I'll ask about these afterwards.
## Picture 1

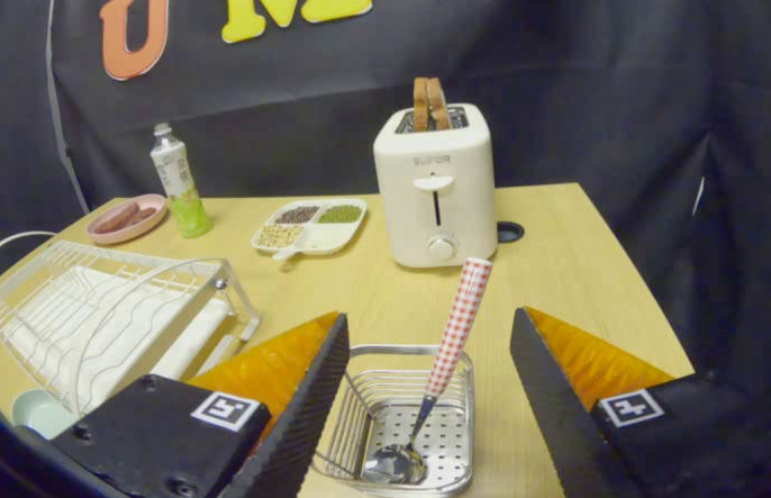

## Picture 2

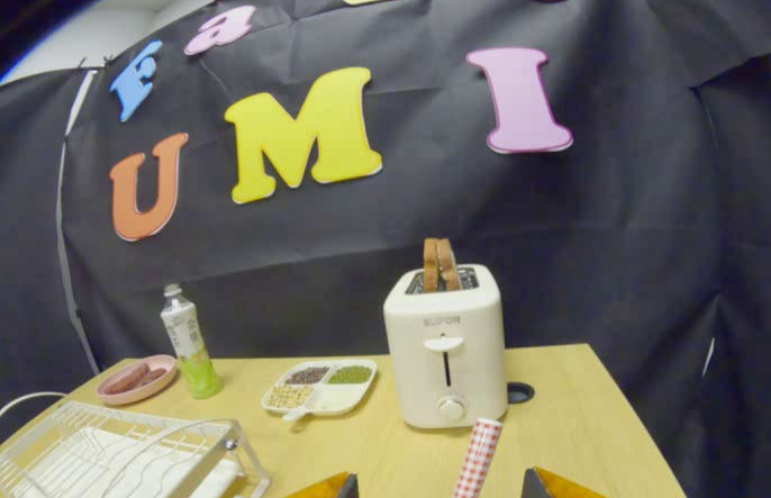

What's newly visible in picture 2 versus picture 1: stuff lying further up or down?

up

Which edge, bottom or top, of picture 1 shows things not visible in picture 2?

bottom

